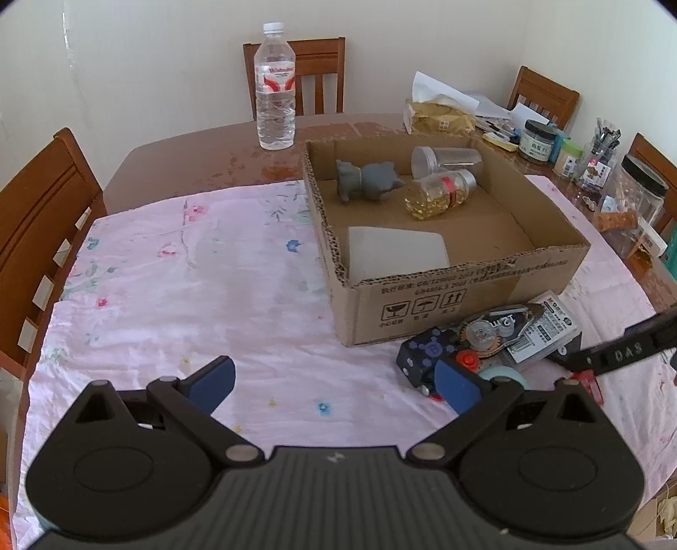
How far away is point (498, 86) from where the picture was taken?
4.153 feet

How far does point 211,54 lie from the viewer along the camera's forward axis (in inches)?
36.35

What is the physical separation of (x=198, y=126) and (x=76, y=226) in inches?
35.40

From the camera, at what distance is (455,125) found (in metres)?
0.531

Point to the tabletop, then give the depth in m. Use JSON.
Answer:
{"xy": [190, 160], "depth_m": 0.487}

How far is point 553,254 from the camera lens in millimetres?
224

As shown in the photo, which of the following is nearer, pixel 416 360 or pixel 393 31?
pixel 416 360

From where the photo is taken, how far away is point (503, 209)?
369 mm

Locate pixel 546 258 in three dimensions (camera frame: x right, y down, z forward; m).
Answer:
(0.175, -0.015, 0.225)

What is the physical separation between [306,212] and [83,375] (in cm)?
30.5

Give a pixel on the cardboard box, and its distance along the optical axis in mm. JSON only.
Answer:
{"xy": [467, 288], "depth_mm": 226}

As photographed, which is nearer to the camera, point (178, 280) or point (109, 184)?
point (178, 280)

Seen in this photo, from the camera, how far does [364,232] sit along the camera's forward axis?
0.262m

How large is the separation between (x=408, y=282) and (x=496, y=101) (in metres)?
1.653

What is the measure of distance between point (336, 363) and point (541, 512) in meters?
0.212

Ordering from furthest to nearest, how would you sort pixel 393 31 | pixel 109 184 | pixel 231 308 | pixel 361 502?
1. pixel 393 31
2. pixel 109 184
3. pixel 231 308
4. pixel 361 502

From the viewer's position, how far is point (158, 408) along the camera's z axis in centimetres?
7.8

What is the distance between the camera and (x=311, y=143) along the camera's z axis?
1.193ft

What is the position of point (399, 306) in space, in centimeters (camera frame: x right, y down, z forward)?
(4.3, 2.3, 22.2)
